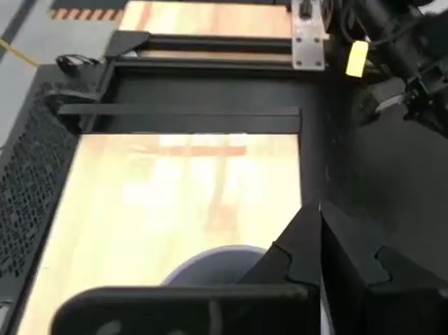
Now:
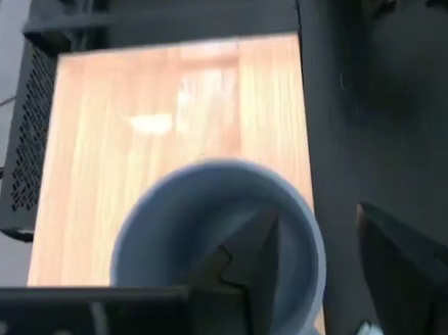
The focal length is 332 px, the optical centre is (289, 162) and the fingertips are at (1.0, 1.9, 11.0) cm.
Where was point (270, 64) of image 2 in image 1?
[272, 159]
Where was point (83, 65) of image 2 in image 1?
[104, 145]
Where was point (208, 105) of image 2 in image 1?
[213, 191]
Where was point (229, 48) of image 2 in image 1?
[238, 141]
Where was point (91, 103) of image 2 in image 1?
[106, 179]
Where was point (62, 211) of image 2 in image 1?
[59, 283]
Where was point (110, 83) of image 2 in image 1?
[127, 162]
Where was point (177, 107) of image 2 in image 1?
[185, 190]
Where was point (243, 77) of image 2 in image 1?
[247, 168]
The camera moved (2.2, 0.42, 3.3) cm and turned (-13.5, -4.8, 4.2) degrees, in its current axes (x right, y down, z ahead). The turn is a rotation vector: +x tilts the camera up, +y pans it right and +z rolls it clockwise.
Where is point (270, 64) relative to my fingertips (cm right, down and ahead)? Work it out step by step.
Match in image 1: (272, 159)
Lens distortion: small
Corrected for the turn = (272, 159) rotated by (13.5, 4.8, -4.2) degrees = (297, 79)
Parallax in x = 297 - 270 = 27 px
Pixels from centre = 297 - 289 = 8 px
Depth = (focal length * move right - pixels from centre * move ahead) / parallax = (332 * 2.2 - 8 * 3.3) / 27 = (730.4 - 26.4) / 27 = 704 / 27 = 26.1 cm
Right of the camera = (x - centre x) * depth / focal length = (270 - 289) * 26.1 / 332 = -1.5 cm
Down from the camera = (y - centre y) * depth / focal length = (64 - 162) * 26.1 / 332 = -7.7 cm
From the fingertips = (right, down, depth) - fingertips = (-1.5, -7.7, 26.1) - (1.0, 1.9, 11.0) = (-2.5, -9.6, 15.1) cm
Is that point where the fingertips would close? no
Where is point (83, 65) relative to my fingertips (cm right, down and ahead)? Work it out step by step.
Match in image 1: (104, 145)
Lens distortion: small
Corrected for the turn = (104, 145) rotated by (13.5, 4.8, -4.2) degrees = (130, 79)
Parallax in x = 130 - 83 = 47 px
Pixels from centre = 130 - 289 = -159 px
Depth = (focal length * move right - pixels from centre * move ahead) / parallax = (332 * 2.2 - (-159) * 3.3) / 47 = (730.4 - (-524.7)) / 47 = 1255.1 / 47 = 26.7 cm
Right of the camera: about -16.7 cm
Down from the camera: about -7.9 cm
From the fingertips = (right, down, depth) - fingertips = (-16.7, -7.9, 26.7) - (1.0, 1.9, 11.0) = (-17.7, -9.8, 15.7) cm
Is that point where the fingertips would close? no
